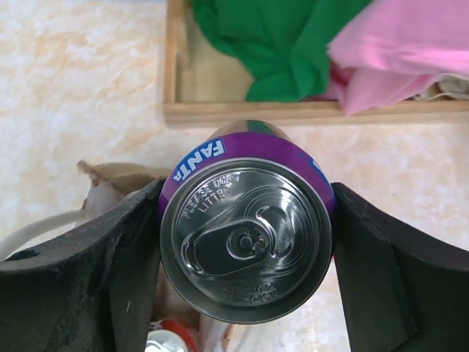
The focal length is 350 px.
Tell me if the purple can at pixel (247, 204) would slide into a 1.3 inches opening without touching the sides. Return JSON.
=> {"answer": false}
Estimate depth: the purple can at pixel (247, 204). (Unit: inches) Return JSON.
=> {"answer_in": 4.4}
